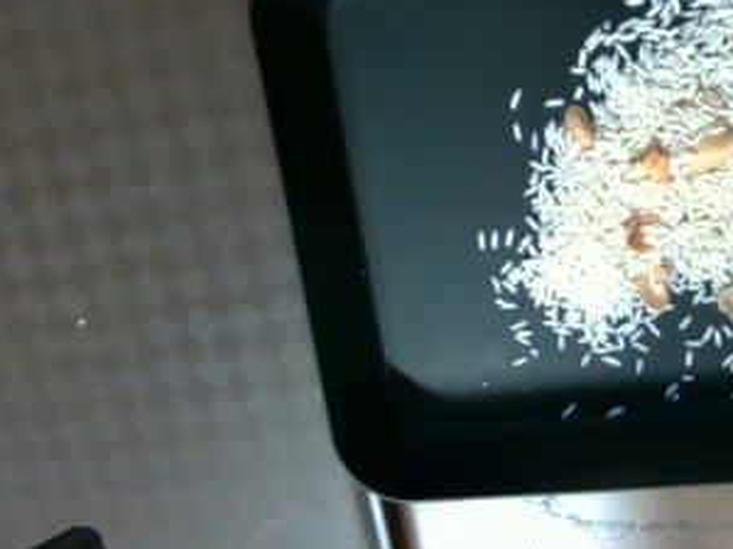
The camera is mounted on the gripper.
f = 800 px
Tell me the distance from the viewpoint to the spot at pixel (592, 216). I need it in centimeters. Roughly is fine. about 27 centimeters
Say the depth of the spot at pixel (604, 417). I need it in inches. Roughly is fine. about 11 inches
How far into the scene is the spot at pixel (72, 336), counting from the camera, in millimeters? about 341 millimeters
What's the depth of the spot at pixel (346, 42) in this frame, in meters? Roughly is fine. about 0.28 meters
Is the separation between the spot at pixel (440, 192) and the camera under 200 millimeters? no
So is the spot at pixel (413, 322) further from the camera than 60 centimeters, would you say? no
